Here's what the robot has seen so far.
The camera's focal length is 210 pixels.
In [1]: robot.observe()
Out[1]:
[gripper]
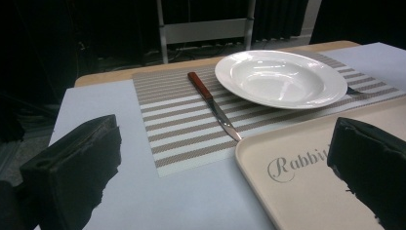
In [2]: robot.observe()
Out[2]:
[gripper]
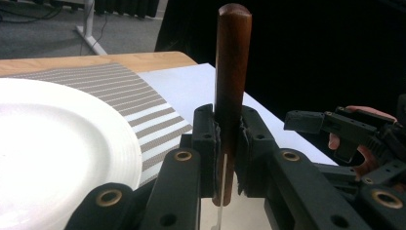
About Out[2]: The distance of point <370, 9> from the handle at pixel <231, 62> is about 879 mm.
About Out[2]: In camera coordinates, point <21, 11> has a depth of 1544 mm.
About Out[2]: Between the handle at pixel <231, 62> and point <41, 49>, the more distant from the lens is point <41, 49>.
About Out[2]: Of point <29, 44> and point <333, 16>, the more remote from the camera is point <29, 44>.
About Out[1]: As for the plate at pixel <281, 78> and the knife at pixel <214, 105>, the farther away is the plate.
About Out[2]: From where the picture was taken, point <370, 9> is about 691 mm away.
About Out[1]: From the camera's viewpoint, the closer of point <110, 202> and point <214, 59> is point <110, 202>.
